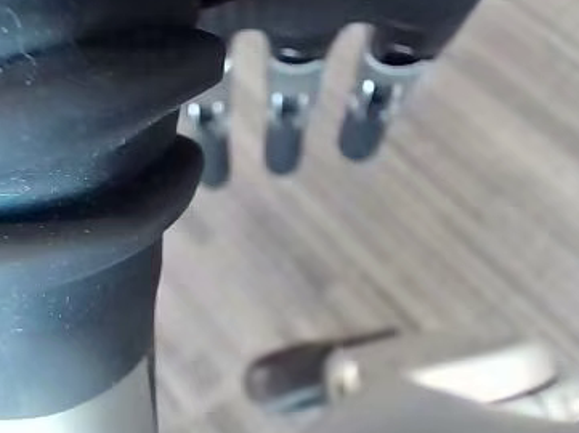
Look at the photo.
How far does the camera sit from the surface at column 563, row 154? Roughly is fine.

59 cm.

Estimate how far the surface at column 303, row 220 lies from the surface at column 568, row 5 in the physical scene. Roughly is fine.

42 cm.

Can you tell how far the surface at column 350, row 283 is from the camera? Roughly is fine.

57 cm.

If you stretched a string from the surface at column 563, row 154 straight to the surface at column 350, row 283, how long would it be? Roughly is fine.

28 cm.

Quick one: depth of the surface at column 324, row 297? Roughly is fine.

57 cm.

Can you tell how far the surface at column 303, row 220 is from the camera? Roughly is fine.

59 cm.

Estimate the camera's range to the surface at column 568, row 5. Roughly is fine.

64 cm.

